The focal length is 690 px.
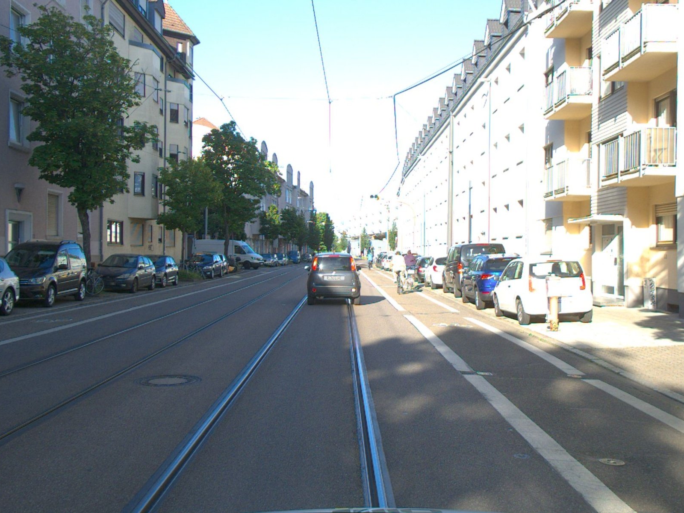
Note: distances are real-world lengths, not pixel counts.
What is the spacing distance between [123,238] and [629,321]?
2995cm

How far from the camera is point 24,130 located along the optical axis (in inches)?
1049

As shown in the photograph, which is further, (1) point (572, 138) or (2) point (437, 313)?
(1) point (572, 138)

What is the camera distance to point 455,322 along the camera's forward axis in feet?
51.5

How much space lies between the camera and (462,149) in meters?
44.5

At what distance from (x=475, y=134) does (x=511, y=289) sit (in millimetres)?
24925

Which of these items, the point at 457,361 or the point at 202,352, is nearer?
the point at 457,361

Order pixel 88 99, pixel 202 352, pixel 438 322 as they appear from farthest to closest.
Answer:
pixel 88 99
pixel 438 322
pixel 202 352

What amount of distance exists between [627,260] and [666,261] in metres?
1.68

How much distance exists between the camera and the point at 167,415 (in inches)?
255

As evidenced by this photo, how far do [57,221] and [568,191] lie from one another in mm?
21039

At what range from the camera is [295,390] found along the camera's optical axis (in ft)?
25.2

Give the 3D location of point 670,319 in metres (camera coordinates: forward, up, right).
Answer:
(14.98, -1.32, 7.18)

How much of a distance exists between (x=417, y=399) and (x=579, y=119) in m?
19.8

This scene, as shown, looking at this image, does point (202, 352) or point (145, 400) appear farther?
point (202, 352)

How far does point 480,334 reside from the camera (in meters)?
13.3

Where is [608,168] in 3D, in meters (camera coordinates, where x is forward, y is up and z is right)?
(18.63, 2.27, 7.24)

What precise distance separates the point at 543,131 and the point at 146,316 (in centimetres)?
1752

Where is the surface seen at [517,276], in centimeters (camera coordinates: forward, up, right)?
(1610, -46, 412)

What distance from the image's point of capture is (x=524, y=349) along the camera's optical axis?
445 inches

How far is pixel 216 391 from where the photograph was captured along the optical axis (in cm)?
768

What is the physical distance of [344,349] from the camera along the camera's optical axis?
11.0m

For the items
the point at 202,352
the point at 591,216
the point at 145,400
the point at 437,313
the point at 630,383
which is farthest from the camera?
the point at 591,216
